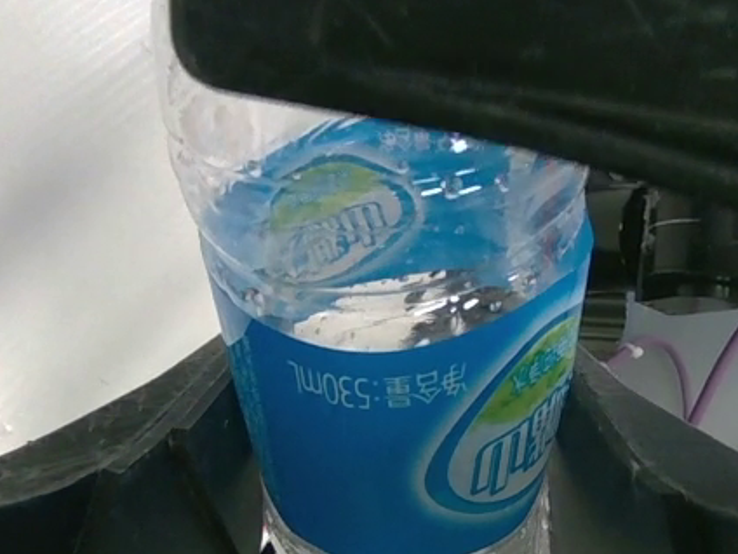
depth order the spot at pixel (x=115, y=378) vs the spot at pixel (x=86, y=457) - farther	the spot at pixel (x=115, y=378)
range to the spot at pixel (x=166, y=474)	9.2 centimeters
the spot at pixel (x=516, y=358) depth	9.1 centimeters
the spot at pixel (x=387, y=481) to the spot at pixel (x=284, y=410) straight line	1.6 centimeters
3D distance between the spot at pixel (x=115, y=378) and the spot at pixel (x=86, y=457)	21.9 centimeters
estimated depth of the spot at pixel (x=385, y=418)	9.2 centimeters
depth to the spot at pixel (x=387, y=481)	9.8 centimeters
